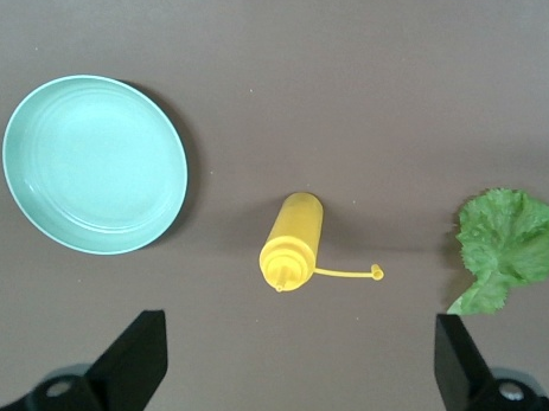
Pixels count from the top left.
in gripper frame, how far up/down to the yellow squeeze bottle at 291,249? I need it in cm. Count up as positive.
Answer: -4.0
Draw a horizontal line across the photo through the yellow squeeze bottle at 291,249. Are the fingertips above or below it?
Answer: Below
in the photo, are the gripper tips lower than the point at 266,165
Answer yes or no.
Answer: Yes
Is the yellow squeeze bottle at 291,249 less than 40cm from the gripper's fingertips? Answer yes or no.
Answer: Yes
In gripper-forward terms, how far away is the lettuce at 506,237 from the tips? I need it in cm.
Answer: 34.3
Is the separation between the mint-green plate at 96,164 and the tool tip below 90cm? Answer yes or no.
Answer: Yes
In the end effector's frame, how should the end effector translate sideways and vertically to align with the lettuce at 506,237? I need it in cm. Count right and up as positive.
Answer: 20.7, -7.1
